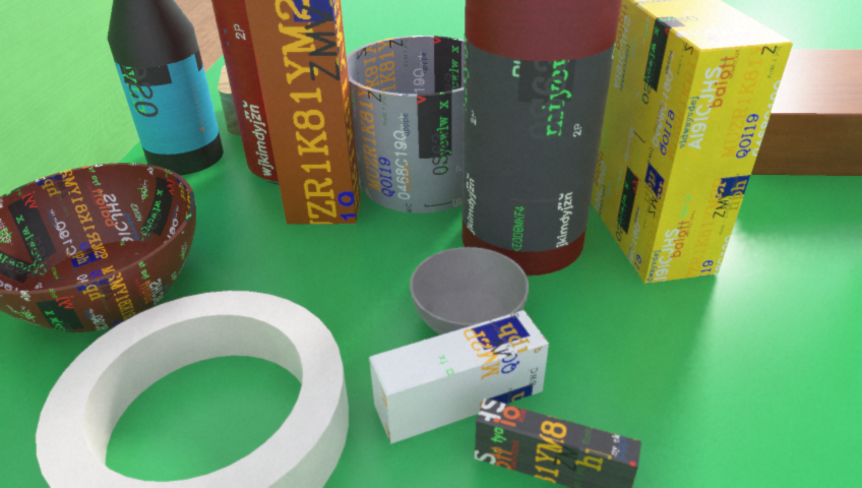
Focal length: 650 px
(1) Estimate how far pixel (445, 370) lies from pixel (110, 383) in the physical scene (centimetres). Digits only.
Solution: 12.7
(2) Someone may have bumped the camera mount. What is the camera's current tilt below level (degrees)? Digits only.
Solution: 37
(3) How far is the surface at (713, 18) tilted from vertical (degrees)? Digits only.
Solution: 90
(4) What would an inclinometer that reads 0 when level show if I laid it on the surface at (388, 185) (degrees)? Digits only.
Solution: 83
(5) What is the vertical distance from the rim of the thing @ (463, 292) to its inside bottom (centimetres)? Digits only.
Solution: 1.8
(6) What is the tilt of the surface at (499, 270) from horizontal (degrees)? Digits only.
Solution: 70
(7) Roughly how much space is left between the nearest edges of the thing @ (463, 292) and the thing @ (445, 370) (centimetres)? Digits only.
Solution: 0.6
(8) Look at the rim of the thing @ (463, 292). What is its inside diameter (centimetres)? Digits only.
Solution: 4.9
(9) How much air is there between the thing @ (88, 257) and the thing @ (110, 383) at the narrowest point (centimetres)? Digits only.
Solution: 1.2
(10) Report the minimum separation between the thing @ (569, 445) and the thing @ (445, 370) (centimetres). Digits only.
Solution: 1.0
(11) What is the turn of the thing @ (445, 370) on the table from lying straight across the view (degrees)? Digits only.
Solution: 22
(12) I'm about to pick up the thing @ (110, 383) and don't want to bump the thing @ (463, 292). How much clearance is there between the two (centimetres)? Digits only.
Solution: 3.9
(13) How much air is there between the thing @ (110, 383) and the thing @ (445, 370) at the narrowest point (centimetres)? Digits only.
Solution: 1.0
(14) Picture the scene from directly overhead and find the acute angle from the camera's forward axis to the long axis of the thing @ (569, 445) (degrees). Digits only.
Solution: 69
